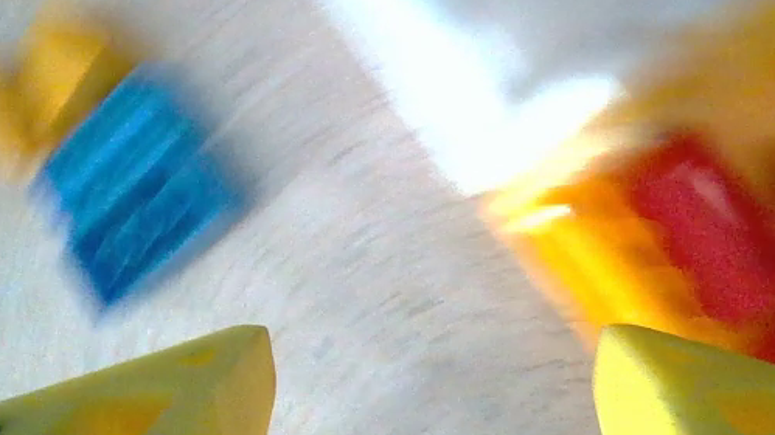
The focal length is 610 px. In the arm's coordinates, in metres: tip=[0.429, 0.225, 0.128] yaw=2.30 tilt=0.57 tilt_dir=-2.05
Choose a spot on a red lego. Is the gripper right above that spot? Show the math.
Red lego: at (722, 238)
Going straight down, the gripper lands at: (507, 256)
Gap right in the picture ≈ 0.060 m
Gap up in the picture ≈ 0.010 m
Picture right, in the arm's axes = (cos(yaw), sin(yaw)) = (cos(2.30), sin(2.30)) = (-0.666, 0.746)
Picture up, in the arm's axes = (-sin(yaw), cos(yaw)) = (-0.746, -0.666)
Move = gap right · picture right + gap up · picture up = 0.060 · (-0.666, 0.746) + 0.010 · (-0.746, -0.666) = (-0.047, 0.038) m
Target = tip + move = (0.429, 0.225) + (-0.047, 0.038) = (0.382, 0.263) m
Length of the move = √((-0.047)² + 0.038²) = 0.060 m
Lined up (within 0.02 m)? 0.060 ≥ 0.02, so no
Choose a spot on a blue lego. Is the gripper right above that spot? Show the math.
Blue lego: at (143, 199)
Going straight down, the gripper lands at: (507, 256)
Gap right in the picture ≈ -0.126 m
Gap up in the picture ≈ 0.018 m
Picture right, in the arm's axes = (cos(yaw), sin(yaw)) = (cos(2.30), sin(2.30)) = (-0.666, 0.746)
Picture up, in the arm's axes = (-sin(yaw), cos(yaw)) = (-0.746, -0.666)
Move = gap right · picture right + gap up · picture up = -0.126 · (-0.666, 0.746) + 0.018 · (-0.746, -0.666) = (0.070, -0.106) m
Target = tip + move = (0.429, 0.225) + (0.070, -0.106) = (0.499, 0.119) m
Length of the move = √(0.070² + (-0.106)²) = 0.127 m
Lined up (within 0.02 m)? 0.127 ≥ 0.02, so no
